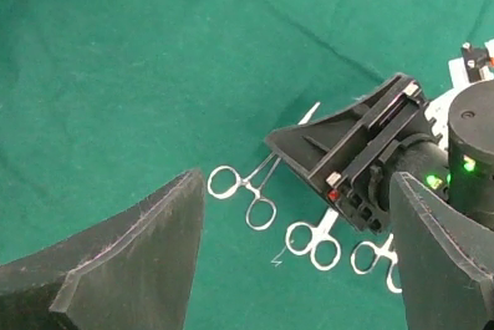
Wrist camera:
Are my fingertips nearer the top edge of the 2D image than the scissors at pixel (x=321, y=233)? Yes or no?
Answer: yes
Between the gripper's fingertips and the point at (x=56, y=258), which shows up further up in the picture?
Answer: the gripper's fingertips
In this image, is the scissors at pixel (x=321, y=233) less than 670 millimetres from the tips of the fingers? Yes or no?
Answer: yes
